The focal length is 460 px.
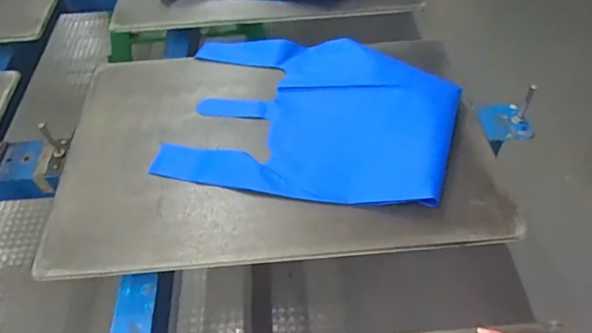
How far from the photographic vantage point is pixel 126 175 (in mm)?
634

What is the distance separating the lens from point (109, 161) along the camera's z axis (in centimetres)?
65.7

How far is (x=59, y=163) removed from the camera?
26.43 inches

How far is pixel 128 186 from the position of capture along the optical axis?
2.040 ft

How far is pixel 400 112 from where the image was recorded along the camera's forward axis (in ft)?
2.225

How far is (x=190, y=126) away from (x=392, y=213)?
0.325m

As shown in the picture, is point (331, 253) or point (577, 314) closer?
point (331, 253)

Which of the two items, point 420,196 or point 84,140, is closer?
point 420,196

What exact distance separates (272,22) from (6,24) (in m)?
0.519

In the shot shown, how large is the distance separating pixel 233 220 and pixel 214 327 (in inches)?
32.98

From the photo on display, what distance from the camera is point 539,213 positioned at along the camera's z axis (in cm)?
150.1

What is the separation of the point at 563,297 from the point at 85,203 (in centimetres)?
126.1

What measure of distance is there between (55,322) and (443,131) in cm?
120.0

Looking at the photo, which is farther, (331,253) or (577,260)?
(577,260)

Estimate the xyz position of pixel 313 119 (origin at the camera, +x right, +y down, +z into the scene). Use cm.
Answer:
(2.6, -7.1, 69.6)

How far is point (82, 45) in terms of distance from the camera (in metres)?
2.216

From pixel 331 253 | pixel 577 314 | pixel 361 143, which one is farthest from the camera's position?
pixel 577 314

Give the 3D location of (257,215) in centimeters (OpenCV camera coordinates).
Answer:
(-5.0, 6.3, 59.4)

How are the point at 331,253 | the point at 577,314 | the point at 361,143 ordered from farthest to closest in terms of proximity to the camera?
the point at 577,314 → the point at 361,143 → the point at 331,253

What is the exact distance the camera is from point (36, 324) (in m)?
1.324

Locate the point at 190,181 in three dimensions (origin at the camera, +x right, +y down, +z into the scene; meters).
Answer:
(-0.144, 0.020, 0.631)

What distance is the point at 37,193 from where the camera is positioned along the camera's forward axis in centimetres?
68.1

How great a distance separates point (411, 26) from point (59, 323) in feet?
3.917
